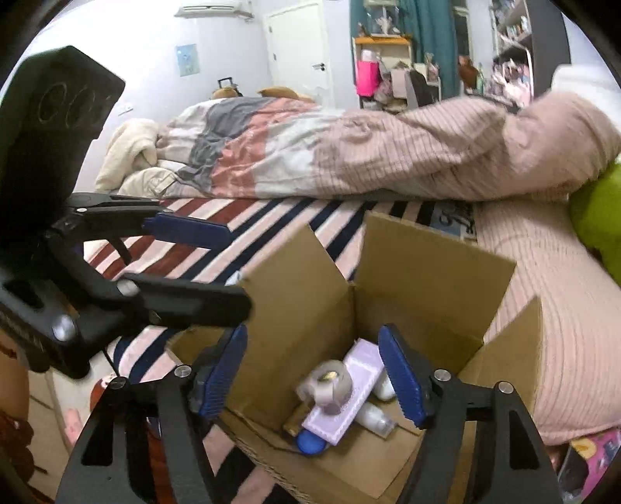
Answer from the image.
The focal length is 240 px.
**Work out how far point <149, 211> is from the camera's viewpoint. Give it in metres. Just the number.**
0.13

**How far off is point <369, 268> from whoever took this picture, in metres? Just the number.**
0.21

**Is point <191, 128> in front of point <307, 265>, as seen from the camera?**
Nope.

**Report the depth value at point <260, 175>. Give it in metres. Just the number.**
0.56

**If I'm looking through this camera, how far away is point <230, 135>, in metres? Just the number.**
0.67

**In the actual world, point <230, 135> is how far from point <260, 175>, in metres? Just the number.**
0.26

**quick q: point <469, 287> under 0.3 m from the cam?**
Yep.

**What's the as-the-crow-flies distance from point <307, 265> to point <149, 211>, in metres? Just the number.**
0.13

